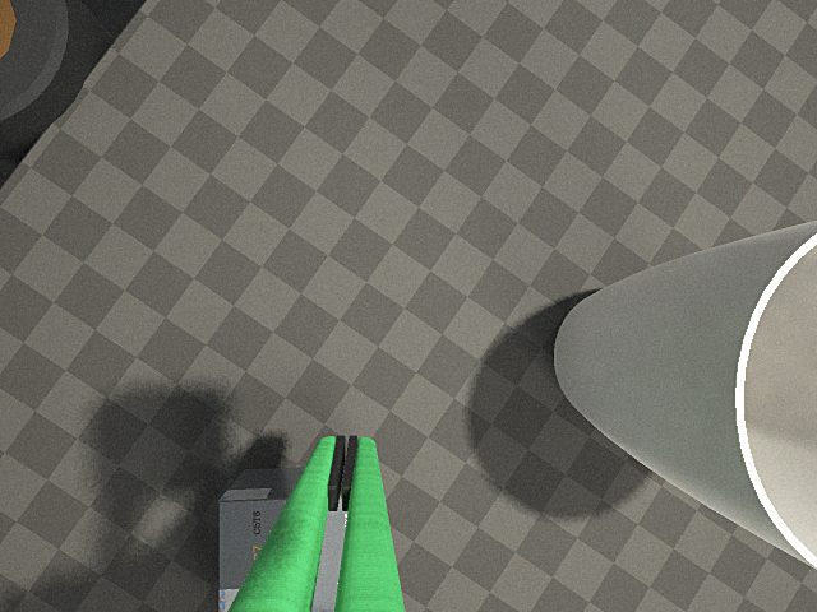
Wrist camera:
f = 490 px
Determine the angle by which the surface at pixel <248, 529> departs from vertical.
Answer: roughly 90°
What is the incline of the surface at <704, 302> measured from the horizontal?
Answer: roughly 89°
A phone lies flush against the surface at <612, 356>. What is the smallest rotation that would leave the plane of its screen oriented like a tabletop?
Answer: roughly 86°
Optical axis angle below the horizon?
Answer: roughly 85°
